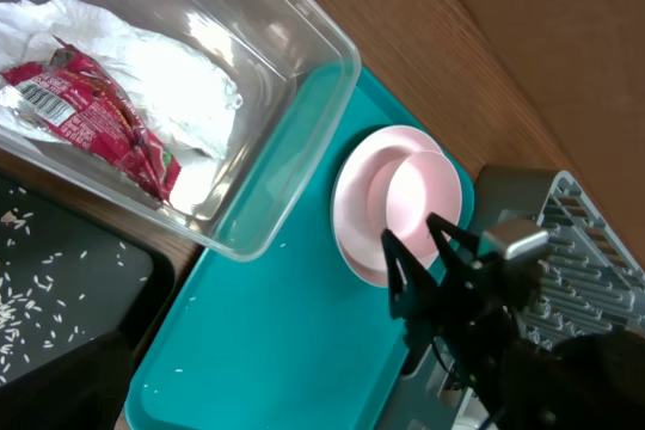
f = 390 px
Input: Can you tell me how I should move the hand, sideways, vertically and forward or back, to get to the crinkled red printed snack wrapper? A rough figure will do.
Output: Left 0.15 m, up 0.03 m, forward 0.18 m.
